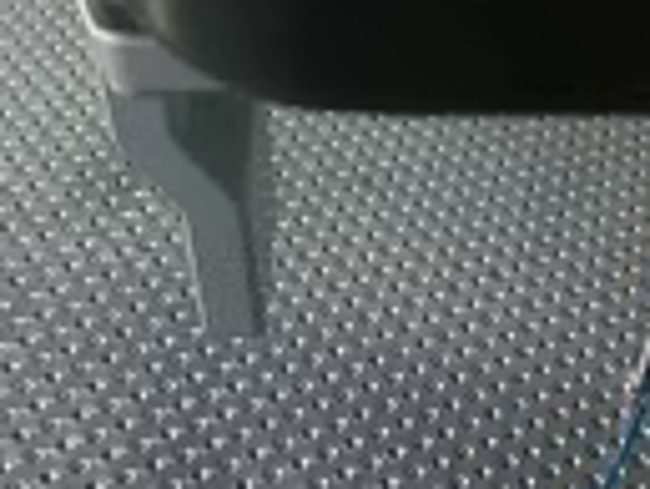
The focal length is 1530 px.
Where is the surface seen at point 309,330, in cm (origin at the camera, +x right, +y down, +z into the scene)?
(-0.7, 4.2, 74.9)

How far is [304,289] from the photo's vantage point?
2.538 feet

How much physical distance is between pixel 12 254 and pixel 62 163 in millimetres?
86

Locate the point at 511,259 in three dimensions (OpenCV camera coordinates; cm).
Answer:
(10.0, 0.8, 81.5)

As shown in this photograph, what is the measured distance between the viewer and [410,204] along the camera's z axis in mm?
845

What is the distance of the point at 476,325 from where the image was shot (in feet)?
2.51

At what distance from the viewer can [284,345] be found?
0.74 meters

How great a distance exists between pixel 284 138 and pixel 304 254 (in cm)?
11.0

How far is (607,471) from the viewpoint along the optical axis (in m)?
0.69

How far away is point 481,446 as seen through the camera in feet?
2.28

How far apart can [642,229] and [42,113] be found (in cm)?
34.5

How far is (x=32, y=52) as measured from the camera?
92.9 cm

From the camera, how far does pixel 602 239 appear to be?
839mm

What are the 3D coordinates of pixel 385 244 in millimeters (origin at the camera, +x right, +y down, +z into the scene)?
(32, 0, 814)

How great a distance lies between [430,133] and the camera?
90.9cm
